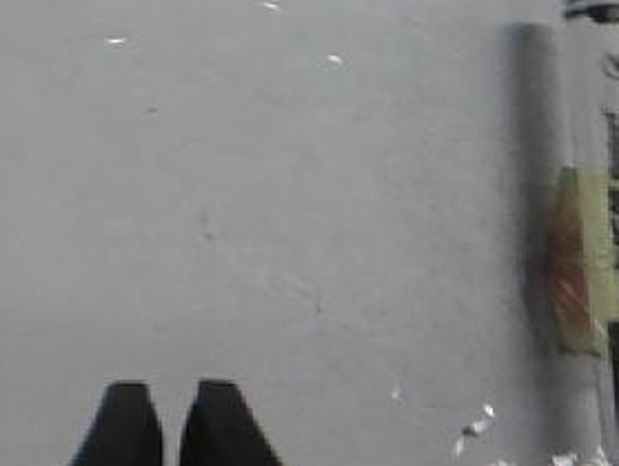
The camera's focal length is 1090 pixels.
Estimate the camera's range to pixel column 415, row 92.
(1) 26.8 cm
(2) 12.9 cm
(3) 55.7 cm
1
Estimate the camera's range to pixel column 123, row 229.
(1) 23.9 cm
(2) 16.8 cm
1
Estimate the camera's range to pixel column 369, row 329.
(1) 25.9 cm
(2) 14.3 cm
1
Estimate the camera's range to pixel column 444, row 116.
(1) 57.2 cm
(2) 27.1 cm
2
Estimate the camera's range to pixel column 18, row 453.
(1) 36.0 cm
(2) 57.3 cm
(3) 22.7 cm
3
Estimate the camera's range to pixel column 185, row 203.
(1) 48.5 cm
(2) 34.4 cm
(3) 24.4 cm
3
